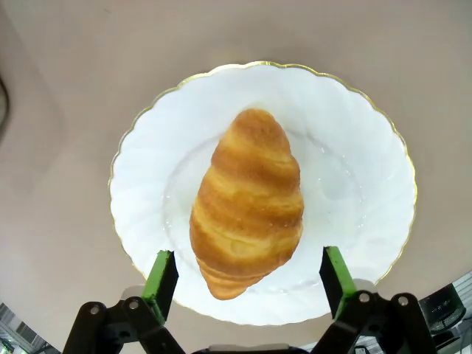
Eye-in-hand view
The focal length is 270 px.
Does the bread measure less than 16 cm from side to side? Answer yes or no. yes
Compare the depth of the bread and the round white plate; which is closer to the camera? the bread
